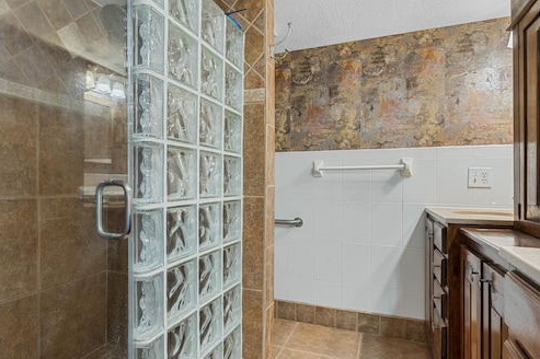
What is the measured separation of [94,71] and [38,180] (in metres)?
0.49

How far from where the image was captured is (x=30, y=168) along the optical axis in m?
1.16

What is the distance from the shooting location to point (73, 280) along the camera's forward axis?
1.23 m

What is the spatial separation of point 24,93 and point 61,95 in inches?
5.1

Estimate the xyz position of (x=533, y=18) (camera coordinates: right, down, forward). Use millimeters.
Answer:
(965, -596, 1267)

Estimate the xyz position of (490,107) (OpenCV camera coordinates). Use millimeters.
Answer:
(1409, -463, 2188)

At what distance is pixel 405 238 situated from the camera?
89.4 inches

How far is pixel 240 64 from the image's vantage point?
1604mm

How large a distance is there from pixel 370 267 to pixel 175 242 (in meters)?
1.64

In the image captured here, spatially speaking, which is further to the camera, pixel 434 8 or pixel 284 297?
pixel 284 297

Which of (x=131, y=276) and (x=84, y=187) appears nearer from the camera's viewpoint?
(x=131, y=276)

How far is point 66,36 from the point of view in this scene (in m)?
1.22

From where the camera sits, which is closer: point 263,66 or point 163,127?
point 163,127

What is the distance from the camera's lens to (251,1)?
1.60 m

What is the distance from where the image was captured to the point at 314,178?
2463mm

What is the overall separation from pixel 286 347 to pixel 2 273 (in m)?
1.66

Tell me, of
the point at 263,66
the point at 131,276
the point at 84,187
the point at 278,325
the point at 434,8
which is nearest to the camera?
the point at 131,276

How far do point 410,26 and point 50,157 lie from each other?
7.56ft

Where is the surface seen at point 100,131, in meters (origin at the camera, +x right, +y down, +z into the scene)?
(-0.66, -0.18, 1.16)

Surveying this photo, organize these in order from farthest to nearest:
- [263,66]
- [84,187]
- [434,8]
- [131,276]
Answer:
[434,8] → [263,66] → [84,187] → [131,276]

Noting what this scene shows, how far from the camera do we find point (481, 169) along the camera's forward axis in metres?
2.16

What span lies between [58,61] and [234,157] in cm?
85

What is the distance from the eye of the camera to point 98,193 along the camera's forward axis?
3.53 ft
